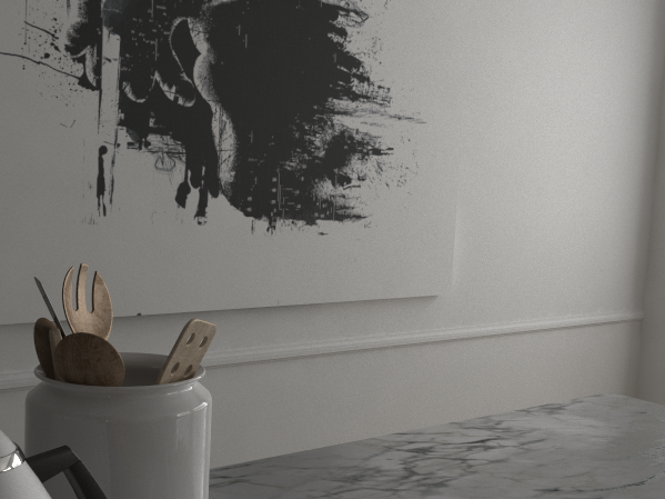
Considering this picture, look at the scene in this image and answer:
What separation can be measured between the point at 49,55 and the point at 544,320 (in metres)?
2.00

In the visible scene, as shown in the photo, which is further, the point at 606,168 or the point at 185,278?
the point at 606,168

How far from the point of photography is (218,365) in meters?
2.60

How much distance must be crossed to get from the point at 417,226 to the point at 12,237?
125cm

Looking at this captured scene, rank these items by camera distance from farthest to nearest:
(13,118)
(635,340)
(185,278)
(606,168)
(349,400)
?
1. (635,340)
2. (606,168)
3. (349,400)
4. (185,278)
5. (13,118)

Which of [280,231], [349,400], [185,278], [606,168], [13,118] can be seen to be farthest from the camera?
[606,168]

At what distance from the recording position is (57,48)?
2.21 meters

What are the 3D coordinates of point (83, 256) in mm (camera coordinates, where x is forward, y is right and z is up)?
(2302, -576, -16)

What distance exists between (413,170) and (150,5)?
3.16 ft

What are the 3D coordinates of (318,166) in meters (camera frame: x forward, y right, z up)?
(2.72, -0.04, 0.23)

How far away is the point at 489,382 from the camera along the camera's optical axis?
10.9 feet

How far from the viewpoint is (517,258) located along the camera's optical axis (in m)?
3.36

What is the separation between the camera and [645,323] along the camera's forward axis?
3.88 m

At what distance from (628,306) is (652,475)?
8.35 ft

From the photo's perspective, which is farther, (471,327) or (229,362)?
(471,327)

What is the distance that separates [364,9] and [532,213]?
1.02m

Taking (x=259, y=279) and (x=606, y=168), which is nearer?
(x=259, y=279)

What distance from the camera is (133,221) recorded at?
7.80 ft

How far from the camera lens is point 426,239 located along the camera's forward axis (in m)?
3.01

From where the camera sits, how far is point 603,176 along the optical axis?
3625 millimetres

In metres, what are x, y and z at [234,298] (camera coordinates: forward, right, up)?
(2.58, -0.25, -0.13)

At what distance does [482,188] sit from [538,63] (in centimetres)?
49

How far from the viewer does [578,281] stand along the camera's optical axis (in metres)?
3.60
